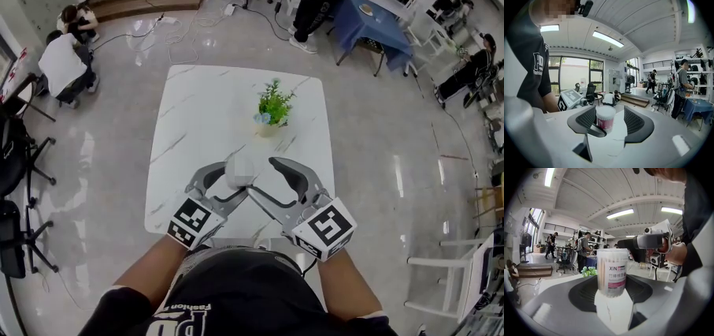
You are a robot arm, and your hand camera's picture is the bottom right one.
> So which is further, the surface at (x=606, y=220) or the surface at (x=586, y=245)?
The surface at (x=606, y=220).
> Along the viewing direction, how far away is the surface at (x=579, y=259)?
1.49m.
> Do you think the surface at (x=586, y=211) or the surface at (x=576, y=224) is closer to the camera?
The surface at (x=586, y=211).
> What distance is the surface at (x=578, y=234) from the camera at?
1.88m.
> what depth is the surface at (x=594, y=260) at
1.75m.
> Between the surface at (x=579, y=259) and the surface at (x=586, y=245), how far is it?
0.51m.
